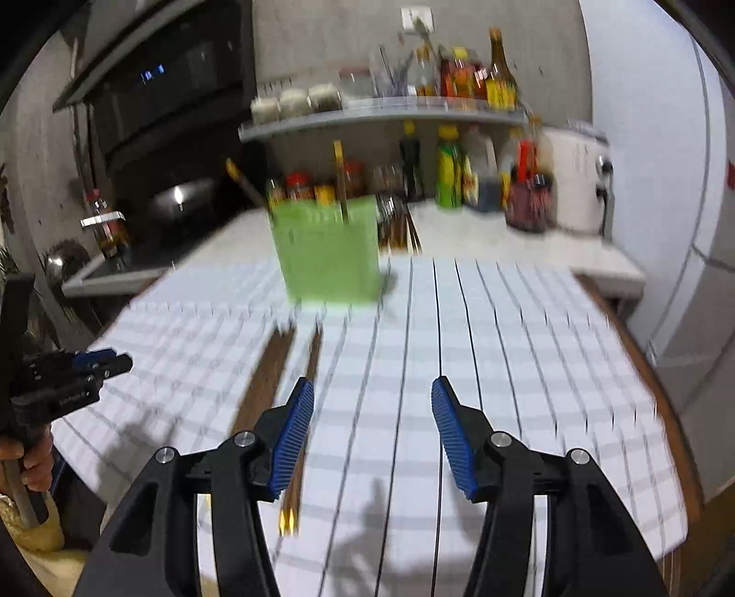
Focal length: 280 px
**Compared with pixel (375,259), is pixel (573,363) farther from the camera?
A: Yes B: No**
B

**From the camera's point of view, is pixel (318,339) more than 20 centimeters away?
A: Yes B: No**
A

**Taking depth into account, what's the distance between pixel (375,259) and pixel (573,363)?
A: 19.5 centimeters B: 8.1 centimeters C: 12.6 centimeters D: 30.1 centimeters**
D

